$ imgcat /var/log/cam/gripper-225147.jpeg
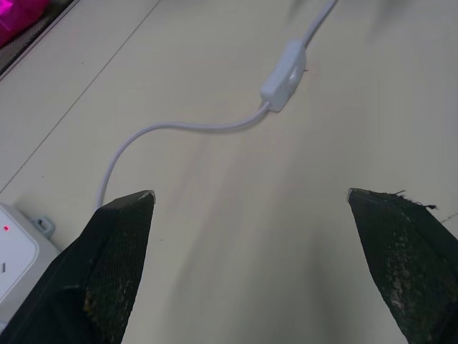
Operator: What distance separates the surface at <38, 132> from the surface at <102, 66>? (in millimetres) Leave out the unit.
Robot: 108
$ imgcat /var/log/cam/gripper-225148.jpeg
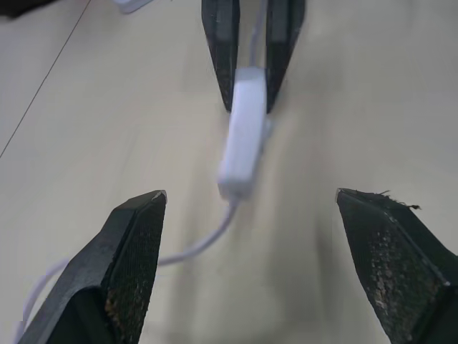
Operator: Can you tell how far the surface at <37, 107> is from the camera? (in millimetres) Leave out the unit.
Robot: 280
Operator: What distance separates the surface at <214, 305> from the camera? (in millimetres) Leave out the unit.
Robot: 146
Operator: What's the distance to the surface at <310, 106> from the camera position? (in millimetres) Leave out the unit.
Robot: 178
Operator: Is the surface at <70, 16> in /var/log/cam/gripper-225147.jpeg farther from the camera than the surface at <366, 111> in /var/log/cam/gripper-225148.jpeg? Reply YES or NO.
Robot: YES.
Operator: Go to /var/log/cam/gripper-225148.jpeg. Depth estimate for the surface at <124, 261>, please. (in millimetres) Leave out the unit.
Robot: 66
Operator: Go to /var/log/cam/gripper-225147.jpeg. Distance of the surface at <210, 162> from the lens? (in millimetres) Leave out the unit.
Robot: 224
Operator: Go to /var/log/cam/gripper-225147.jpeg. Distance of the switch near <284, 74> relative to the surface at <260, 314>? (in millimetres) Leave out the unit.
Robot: 166
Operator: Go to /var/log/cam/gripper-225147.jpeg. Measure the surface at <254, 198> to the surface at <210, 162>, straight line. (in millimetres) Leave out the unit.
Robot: 49
